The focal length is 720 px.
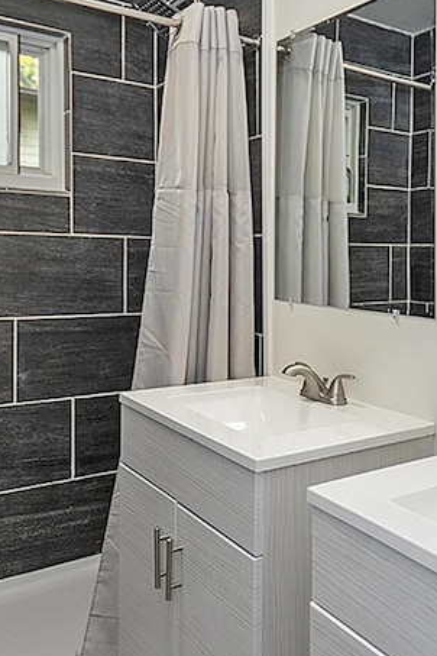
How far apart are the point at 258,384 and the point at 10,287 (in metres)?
1.01

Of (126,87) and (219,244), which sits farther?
(126,87)

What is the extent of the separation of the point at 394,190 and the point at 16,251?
4.70 feet

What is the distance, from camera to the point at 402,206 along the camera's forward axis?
5.34ft

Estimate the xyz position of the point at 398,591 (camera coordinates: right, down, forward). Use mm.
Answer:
(248, 351, 1020)

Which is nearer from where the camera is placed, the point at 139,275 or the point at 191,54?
the point at 191,54

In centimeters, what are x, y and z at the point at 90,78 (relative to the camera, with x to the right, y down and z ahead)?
(-47, -92, 260)

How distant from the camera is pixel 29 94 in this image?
259 cm

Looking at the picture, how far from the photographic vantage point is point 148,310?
215 cm

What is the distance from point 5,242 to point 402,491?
70.7 inches

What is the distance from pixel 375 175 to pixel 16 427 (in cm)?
157

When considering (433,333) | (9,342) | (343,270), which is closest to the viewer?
(433,333)

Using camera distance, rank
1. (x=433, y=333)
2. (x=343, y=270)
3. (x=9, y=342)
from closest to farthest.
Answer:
(x=433, y=333) < (x=343, y=270) < (x=9, y=342)

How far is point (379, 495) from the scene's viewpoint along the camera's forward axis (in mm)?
1148

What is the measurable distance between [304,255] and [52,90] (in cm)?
124

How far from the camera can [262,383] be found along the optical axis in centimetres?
208

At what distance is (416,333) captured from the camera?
1.62 meters

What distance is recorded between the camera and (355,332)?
6.00 feet

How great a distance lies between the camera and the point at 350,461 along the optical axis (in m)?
1.45

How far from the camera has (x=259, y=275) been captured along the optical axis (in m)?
2.21

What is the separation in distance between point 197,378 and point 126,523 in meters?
0.45

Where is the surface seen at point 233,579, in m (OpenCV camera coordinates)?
(0.03, 0.46, 1.42)

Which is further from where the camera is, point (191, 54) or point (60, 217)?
point (60, 217)
